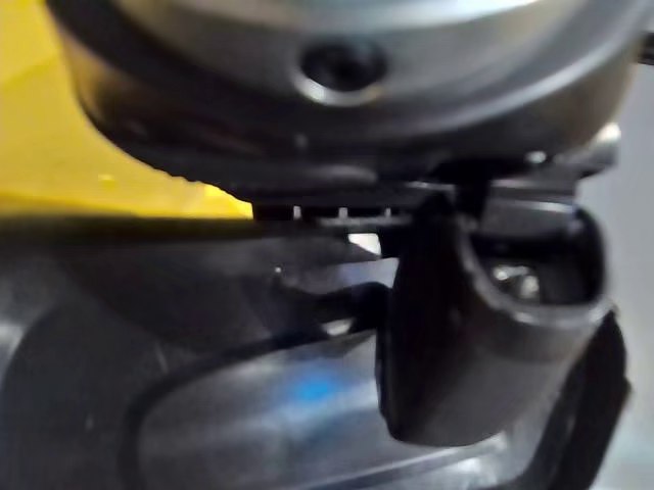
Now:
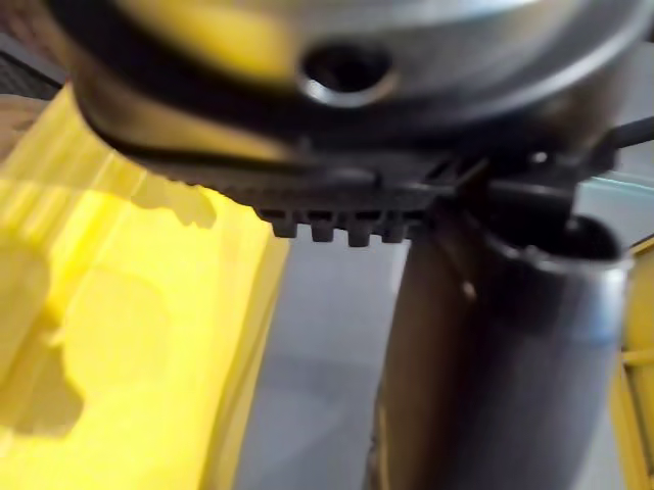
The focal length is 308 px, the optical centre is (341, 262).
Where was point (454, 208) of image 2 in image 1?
on the gripper
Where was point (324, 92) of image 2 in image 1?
moved
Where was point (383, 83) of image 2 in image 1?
moved
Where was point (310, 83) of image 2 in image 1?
moved
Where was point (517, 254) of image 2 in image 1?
on the gripper
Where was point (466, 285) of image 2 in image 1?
on the gripper
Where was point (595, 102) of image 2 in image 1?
on the gripper
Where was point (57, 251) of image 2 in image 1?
out of view
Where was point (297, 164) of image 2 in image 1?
on the gripper
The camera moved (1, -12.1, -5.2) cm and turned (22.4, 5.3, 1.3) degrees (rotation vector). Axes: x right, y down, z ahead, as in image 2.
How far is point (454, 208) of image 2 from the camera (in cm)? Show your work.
Match in image 1: it moves with the camera, so can't triangulate
Depth by eye: about 5.8 cm
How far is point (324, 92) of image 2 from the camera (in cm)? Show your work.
Match in image 1: it moved, so can't triangulate
Depth by eye: about 4.5 cm
